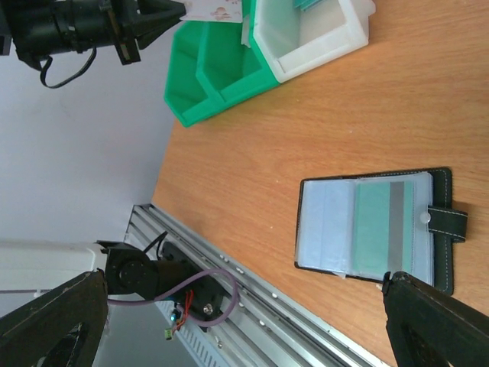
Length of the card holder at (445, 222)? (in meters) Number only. 0.162
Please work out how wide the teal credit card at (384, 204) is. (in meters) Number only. 0.054
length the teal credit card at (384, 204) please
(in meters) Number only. 0.088
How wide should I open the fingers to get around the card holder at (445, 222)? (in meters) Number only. 0.102
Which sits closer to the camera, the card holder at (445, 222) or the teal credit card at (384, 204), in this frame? card holder
